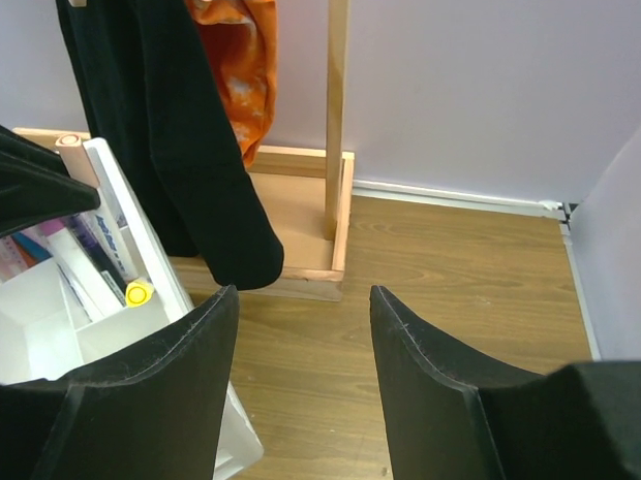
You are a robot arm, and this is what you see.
point x=494, y=267 z-depth: 57 centimetres
point x=54, y=280 depth from viewpoint: 28 centimetres
camera-to-point x=513, y=32 distance: 47 centimetres
point x=406, y=386 distance from viewpoint: 9 centimetres
sensor-to-point x=427, y=100 distance: 55 centimetres
